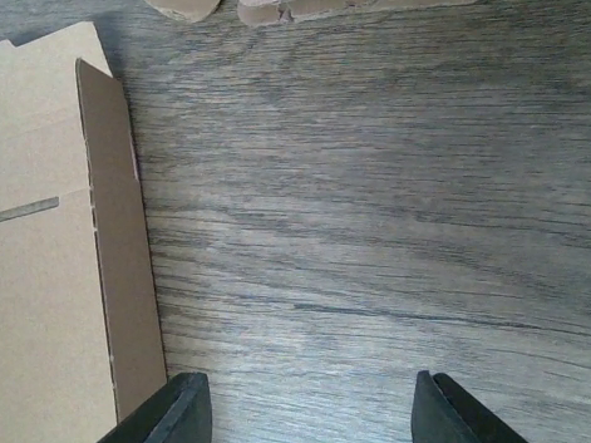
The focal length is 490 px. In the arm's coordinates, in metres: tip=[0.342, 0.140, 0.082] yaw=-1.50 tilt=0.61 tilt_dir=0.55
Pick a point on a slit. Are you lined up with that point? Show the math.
Slit: pixel (48, 203)
Going straight down, the gripper lands at: (375, 349)
Error right in the picture ≈ -0.139 m
Error up in the picture ≈ 0.054 m
Picture right, in the arm's axes = (cos(yaw), sin(yaw)) = (cos(-1.50), sin(-1.50)) = (0.071, -0.997)
Picture up, in the arm's axes = (-sin(yaw), cos(yaw)) = (0.997, 0.071)
Move = error right × picture right + error up × picture up = -0.139 × (0.071, -0.997) + 0.054 × (0.997, 0.071) = (0.044, 0.142) m
New position = tip + move = (0.342, 0.140) + (0.044, 0.142) = (0.386, 0.282) m
Length of the move = √(0.044² + 0.142²) = 0.149 m
Lined up (within 0.02 m)? 0.149 ≥ 0.02, so no
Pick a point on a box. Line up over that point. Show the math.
Box: pixel (34, 335)
Going straight down, the gripper lands at: (375, 349)
Error right in the picture ≈ -0.144 m
Error up in the picture ≈ -0.002 m
Picture right, in the arm's axes = (cos(yaw), sin(yaw)) = (cos(-1.50), sin(-1.50)) = (0.071, -0.997)
Picture up, in the arm's axes = (-sin(yaw), cos(yaw)) = (0.997, 0.071)
Move = error right × picture right + error up × picture up = -0.144 × (0.071, -0.997) + (-0.002) × (0.997, 0.071) = (-0.012, 0.143) m
New position = tip + move = (0.342, 0.140) + (-0.012, 0.143) = (0.330, 0.283) m
Length of the move = √((-0.012)² + 0.143²) = 0.144 m
Lined up before the move (within 0.02 m)? 0.144 ≥ 0.02, so no
